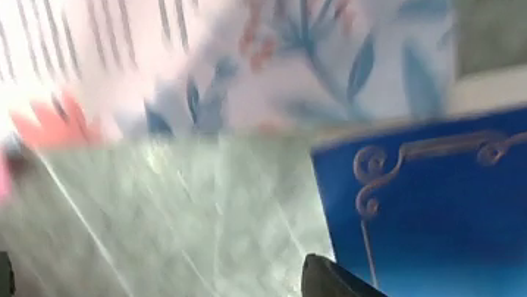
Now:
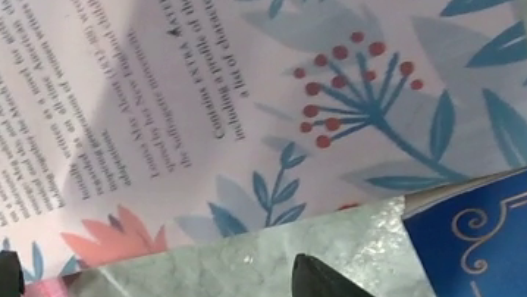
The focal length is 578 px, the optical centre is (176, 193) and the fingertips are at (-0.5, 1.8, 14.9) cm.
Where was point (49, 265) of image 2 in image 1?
out of view
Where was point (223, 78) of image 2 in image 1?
out of view
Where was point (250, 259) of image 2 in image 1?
[180, 175]
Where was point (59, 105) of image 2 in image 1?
out of view
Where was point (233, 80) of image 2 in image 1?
out of view
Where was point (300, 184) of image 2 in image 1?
[227, 98]
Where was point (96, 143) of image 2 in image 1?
[53, 22]
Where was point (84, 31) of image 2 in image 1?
out of view
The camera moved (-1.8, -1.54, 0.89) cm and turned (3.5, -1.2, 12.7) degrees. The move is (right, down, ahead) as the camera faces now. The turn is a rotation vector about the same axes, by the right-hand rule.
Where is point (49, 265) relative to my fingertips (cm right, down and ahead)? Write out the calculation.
Match in image 1: out of view, so can't triangulate
Depth by eye ≈ 17.8 cm
Right of the camera = (x - centre x) × depth / focal length = (49 - 176) × 17.8 / 578 = -3.9 cm
Down from the camera = (y - centre y) × depth / focal length = (265 - 193) × 17.8 / 578 = 2.2 cm
From the fingertips = (right, down, depth) - fingertips = (-3.9, 2.2, 17.8) - (-0.5, 1.8, 14.9) = (-3.4, 0.4, 2.9) cm
Would the fingertips close on that exact spot? no
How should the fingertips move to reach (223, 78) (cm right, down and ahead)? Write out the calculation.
Match in image 1: out of view, so can't triangulate
Depth by eye ≈ 13.5 cm
Right of the camera = (x - centre x) × depth / focal length = (223 - 176) × 13.5 / 578 = 1.1 cm
Down from the camera = (y - centre y) × depth / focal length = (78 - 193) × 13.5 / 578 = -2.7 cm
From the fingertips = (right, down, depth) - fingertips = (1.1, -2.7, 13.5) - (-0.5, 1.8, 14.9) = (1.6, -4.5, -1.4) cm
Would the fingertips close on that exact spot? no
